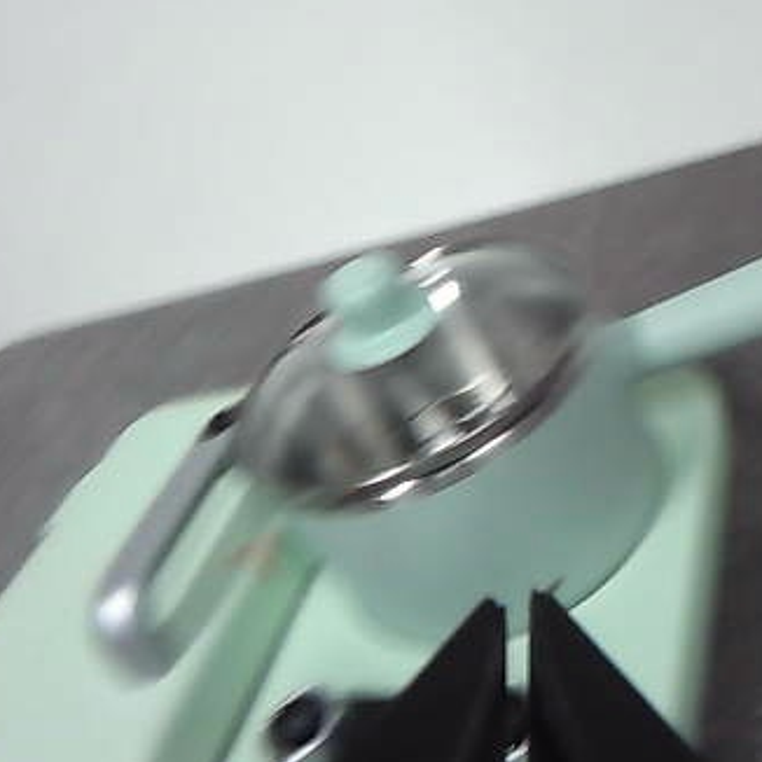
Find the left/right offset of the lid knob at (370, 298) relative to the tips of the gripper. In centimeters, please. 5.4cm left
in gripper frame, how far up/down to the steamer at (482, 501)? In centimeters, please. 10.1cm down
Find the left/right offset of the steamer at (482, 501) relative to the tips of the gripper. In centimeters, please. 1.1cm left
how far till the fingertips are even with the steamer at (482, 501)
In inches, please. 8.8in
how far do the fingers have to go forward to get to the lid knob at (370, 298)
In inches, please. 10.9in
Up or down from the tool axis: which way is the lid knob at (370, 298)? down
